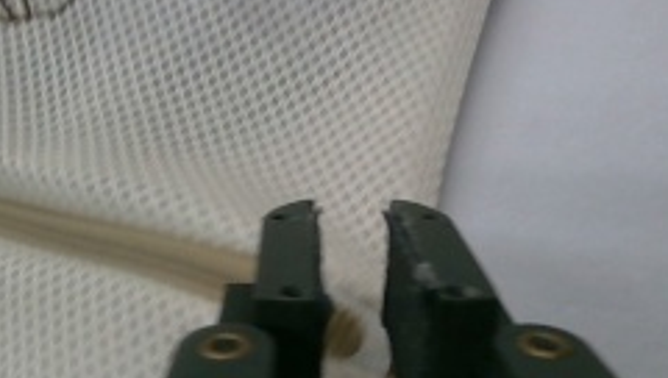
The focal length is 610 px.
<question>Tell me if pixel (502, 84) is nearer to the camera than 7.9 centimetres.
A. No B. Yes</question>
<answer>A.</answer>
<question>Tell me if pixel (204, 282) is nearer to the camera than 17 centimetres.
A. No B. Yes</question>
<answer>B.</answer>
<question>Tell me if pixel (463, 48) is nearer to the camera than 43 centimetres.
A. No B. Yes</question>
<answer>B.</answer>
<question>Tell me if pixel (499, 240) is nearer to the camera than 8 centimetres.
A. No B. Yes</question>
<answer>A.</answer>
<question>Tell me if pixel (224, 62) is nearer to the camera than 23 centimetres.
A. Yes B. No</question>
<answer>A.</answer>
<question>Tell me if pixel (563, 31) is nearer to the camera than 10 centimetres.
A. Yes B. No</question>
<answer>B.</answer>
